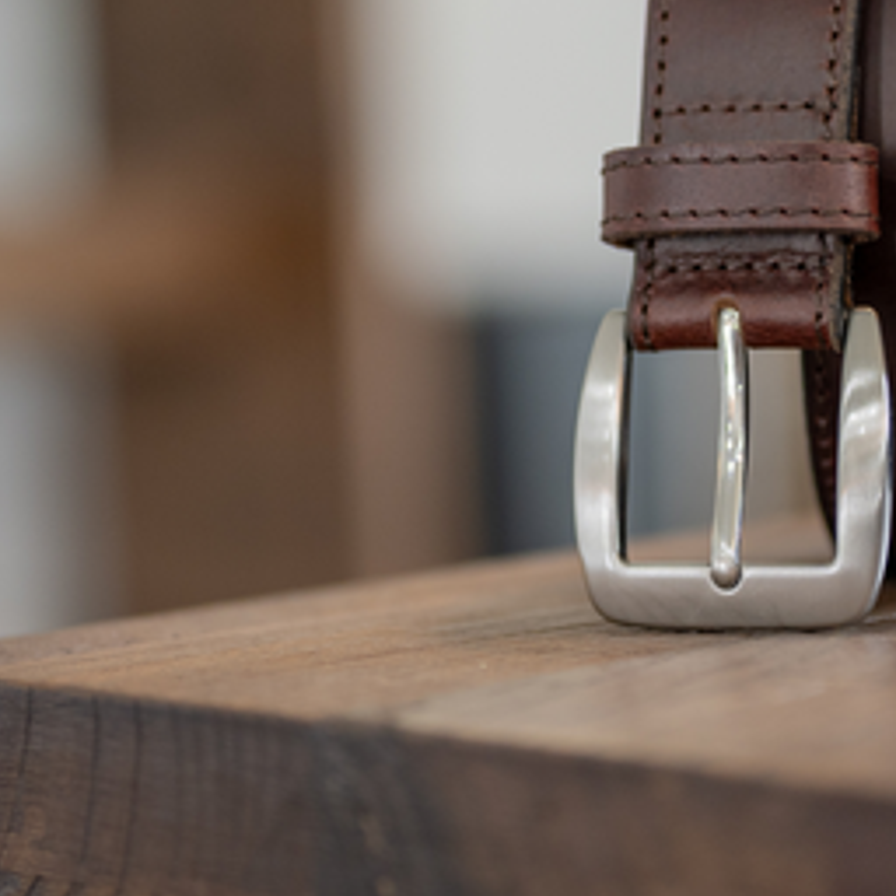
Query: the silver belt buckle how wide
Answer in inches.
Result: Approximately 2.0 inches
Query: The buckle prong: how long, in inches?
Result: Approximately 1.8 inches
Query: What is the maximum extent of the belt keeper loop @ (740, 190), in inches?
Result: Approximately 1.7 inches
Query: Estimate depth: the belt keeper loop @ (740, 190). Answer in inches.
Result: Approximately 18.8 inches
